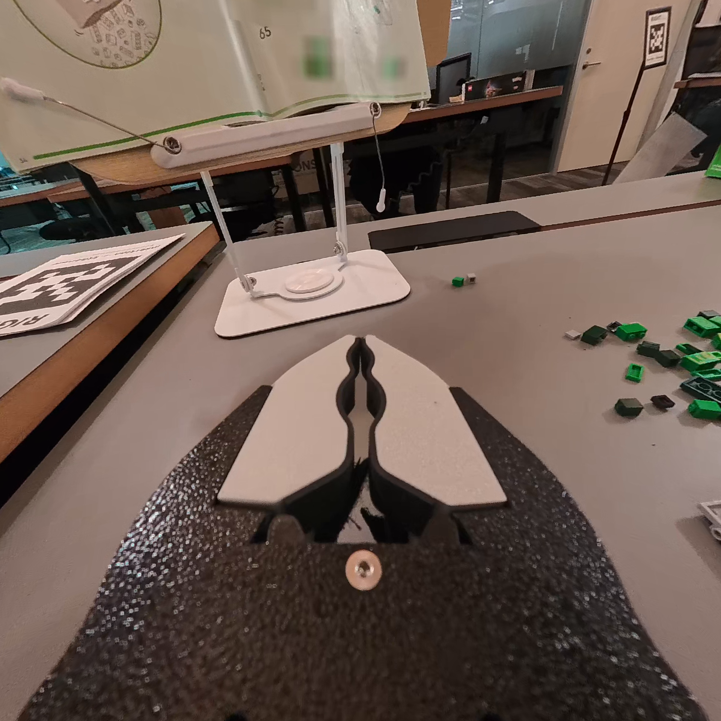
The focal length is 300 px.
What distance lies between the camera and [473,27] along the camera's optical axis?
273.8 centimetres

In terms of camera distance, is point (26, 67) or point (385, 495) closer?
point (385, 495)

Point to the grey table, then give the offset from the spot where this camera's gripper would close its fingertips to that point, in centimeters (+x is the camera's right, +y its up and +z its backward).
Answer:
[507, 331], offset (13.1, 1.6, -12.6)

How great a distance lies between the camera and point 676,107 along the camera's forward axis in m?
2.035

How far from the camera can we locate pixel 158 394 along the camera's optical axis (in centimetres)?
26.6

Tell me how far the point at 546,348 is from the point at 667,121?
2887mm

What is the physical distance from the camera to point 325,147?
1.469m

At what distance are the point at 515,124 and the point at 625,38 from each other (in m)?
2.976

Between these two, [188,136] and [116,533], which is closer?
[116,533]

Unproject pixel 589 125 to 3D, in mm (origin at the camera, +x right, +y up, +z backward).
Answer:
(2449, 2509, -3231)

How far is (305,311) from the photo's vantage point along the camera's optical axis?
0.340 m

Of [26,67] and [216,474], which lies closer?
[216,474]

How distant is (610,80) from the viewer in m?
3.011

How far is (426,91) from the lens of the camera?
0.333 meters

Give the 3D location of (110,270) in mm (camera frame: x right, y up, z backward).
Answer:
(-329, 119, -399)

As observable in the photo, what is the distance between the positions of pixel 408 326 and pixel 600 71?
4505 mm

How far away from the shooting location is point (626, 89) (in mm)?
3059

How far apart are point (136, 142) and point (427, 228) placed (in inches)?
15.88
